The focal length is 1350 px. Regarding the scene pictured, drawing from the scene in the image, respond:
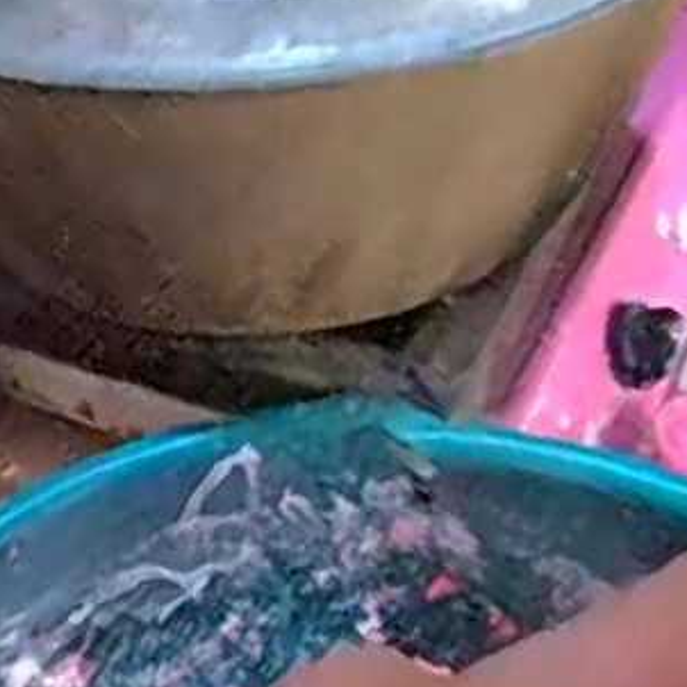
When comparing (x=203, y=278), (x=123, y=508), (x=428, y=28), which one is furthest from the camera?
(x=203, y=278)

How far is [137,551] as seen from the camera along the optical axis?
1.806ft

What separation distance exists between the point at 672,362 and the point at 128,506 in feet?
1.056

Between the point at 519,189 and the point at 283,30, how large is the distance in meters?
0.180

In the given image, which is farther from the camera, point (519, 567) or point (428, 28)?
point (519, 567)

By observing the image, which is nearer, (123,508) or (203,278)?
(123,508)

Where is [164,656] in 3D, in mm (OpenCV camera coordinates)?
(-76, 131, 582)

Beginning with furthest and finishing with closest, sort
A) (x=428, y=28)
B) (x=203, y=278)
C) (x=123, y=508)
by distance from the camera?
1. (x=203, y=278)
2. (x=123, y=508)
3. (x=428, y=28)

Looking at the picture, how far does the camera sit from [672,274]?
2.620 ft

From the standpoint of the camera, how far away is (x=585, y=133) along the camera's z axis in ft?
2.014

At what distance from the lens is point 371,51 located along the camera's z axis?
478 millimetres

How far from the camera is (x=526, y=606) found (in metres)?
0.575

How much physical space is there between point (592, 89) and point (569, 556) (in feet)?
0.664

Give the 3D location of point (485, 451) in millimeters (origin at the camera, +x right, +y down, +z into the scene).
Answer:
(55, 41, 536)

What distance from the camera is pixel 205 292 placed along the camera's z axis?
24.17 inches

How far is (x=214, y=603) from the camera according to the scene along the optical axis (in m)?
0.582

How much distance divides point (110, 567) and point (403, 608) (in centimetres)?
13.0

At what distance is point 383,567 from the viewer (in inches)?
23.20

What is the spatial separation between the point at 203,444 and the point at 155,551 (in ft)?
0.161

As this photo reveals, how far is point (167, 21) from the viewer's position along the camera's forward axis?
0.472 m

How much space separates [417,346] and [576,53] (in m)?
0.152

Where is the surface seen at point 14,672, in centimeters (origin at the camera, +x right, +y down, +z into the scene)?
(-12.7, 12.6, 53.3)

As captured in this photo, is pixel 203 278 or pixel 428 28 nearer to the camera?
pixel 428 28
